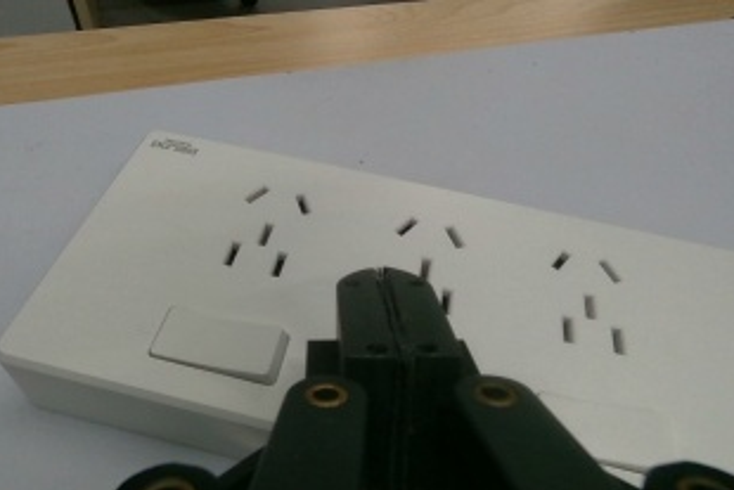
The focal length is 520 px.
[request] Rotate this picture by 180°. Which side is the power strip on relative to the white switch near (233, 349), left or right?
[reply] left
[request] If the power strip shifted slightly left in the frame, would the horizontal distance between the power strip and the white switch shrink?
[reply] yes
